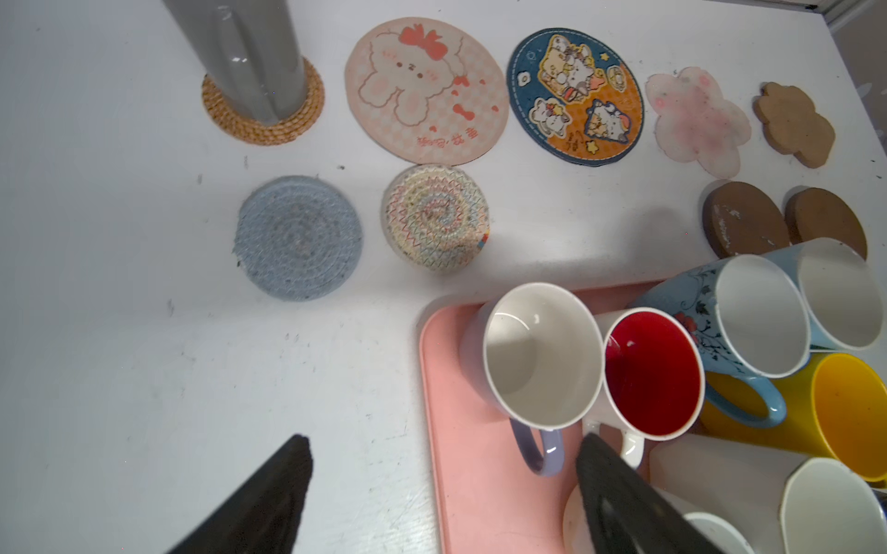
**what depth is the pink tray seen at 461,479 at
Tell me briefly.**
Estimated at 256 millimetres.

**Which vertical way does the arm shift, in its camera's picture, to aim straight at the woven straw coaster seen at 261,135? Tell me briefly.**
The gripper should go up.

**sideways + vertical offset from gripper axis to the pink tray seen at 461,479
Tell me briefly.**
16 millimetres right and 171 millimetres down should do it.

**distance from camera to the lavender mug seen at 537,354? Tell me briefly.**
The lavender mug seen at 537,354 sits about 284 millimetres away.

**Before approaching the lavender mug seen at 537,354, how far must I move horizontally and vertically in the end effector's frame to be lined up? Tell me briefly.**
It's 87 millimetres right and 104 millimetres down.

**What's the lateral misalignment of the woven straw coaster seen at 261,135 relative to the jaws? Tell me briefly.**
Roughly 169 millimetres left.

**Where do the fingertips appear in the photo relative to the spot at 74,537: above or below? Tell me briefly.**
In the photo, the fingertips are above the spot at 74,537.

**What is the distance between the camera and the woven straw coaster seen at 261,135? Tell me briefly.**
That's 292 millimetres.

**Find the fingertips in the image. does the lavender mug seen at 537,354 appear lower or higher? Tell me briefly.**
In the image, the lavender mug seen at 537,354 appears higher than the fingertips.

